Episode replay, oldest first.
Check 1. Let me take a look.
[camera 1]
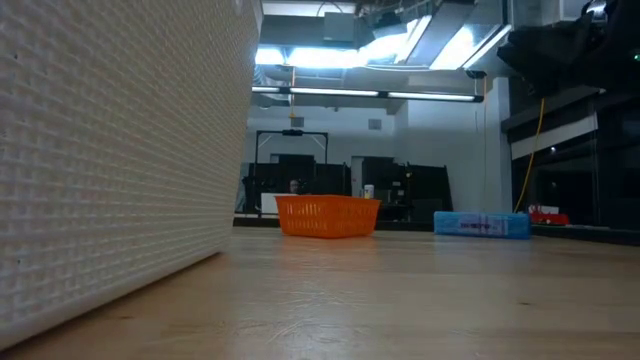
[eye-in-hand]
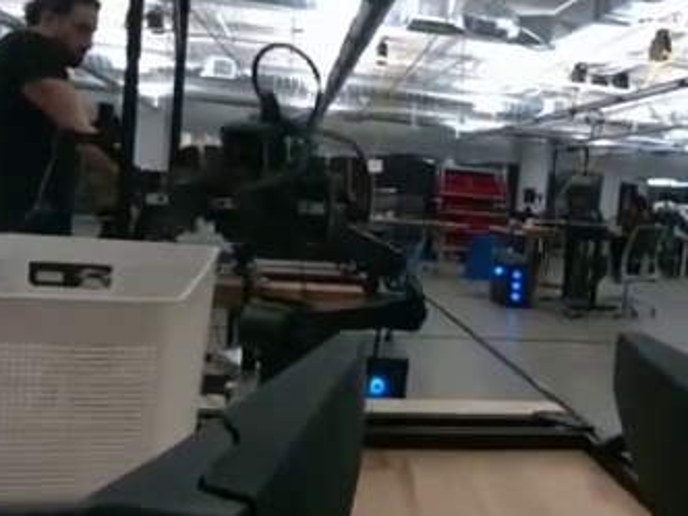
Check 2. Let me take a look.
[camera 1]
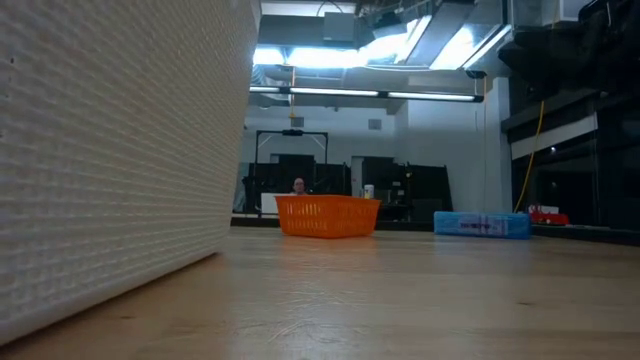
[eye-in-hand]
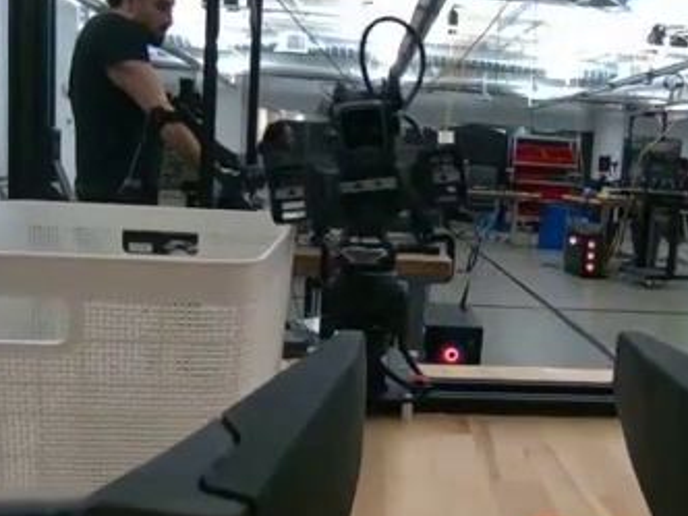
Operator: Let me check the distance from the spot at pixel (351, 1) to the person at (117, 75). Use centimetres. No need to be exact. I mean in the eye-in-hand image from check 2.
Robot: 381 centimeters
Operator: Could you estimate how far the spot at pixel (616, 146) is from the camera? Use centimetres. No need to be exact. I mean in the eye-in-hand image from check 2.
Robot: I'd say 607 centimeters.
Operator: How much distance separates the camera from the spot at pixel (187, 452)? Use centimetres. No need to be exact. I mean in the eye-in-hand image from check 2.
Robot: Looks like 7 centimeters.
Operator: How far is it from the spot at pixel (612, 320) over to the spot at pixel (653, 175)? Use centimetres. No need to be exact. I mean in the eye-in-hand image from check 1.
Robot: roughly 151 centimeters
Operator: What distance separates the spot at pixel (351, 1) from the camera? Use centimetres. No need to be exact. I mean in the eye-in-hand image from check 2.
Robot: The depth is 554 centimeters.
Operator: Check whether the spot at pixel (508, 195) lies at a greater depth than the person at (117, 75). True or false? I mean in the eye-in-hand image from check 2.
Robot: true
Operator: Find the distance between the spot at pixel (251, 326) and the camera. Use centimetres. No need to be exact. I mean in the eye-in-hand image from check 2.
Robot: It's 40 centimeters away.
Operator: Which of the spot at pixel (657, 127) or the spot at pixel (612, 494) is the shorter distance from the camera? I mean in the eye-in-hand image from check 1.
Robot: Looks like the spot at pixel (612, 494).
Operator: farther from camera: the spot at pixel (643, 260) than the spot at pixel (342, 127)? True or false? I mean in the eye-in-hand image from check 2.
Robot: true
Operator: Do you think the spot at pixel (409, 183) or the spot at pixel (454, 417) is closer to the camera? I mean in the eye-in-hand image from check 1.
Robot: The spot at pixel (454, 417) is closest.
